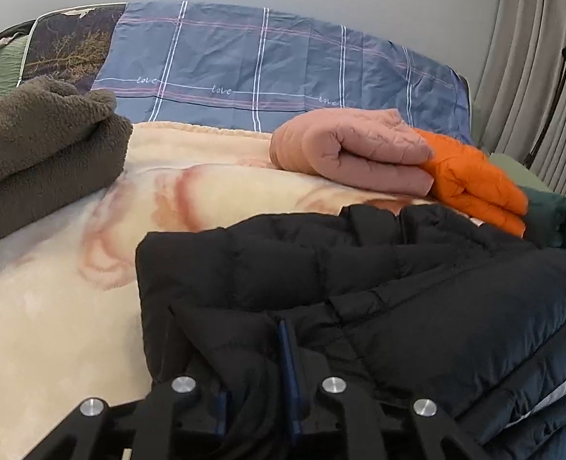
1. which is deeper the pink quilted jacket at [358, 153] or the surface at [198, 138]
That's the surface at [198, 138].
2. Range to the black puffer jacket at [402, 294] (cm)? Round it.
It's about 16 cm away.
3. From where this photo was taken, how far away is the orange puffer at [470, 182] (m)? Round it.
Looks like 0.42 m.
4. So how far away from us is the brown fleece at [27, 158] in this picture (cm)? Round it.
Close to 21 cm.
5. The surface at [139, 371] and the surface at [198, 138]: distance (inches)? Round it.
About 23 in apart.
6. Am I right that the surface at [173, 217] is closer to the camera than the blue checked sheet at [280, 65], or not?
yes
